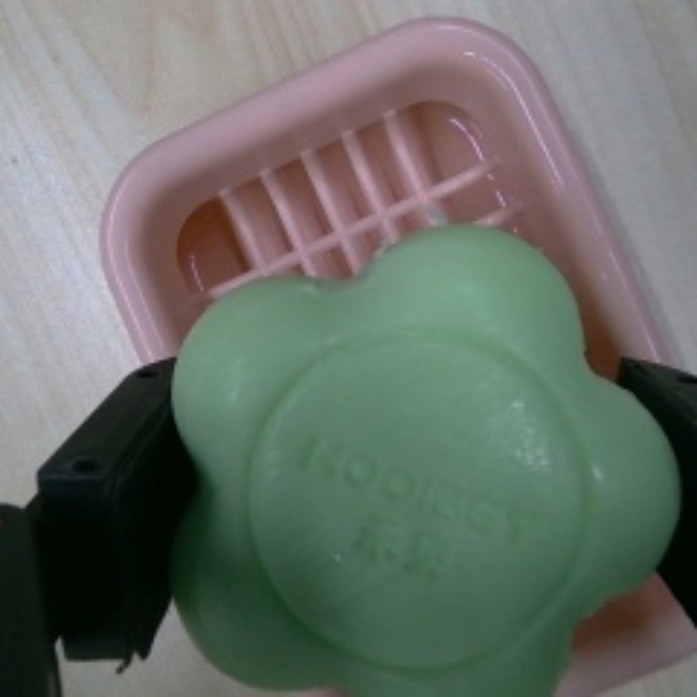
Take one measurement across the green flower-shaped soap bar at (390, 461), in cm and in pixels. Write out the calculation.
True size ~ 5.4 cm
Edge pixels: (196, 461), (672, 461)
Size in pixels = 672 - 196 = 476 px
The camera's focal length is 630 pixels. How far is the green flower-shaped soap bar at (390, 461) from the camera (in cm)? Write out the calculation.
Distance from the camera = focal length * true size / size in pixels = 630 * 5.4 / 476 = 7.1 cm
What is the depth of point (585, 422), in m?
0.067
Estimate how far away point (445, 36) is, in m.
0.106
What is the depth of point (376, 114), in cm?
11.4
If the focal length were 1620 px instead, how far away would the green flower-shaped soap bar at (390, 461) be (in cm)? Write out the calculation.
Distance from the camera = focal length * true size / size in pixels = 1620 * 5.4 / 476 = 18.4 cm
